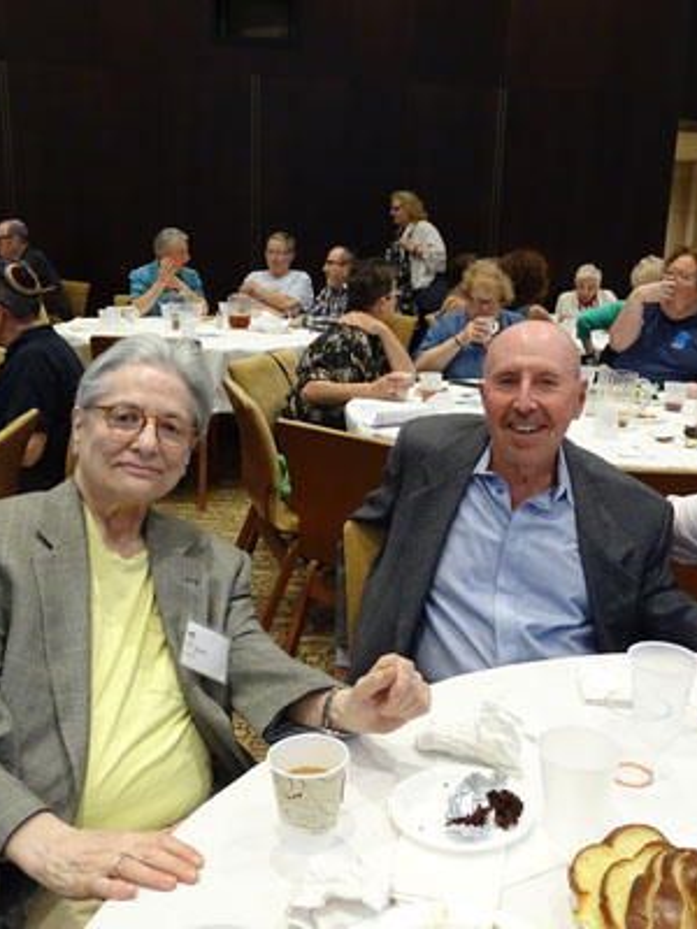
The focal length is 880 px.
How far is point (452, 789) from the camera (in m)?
1.137
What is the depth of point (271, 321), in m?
6.119
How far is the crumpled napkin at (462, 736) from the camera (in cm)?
126.2
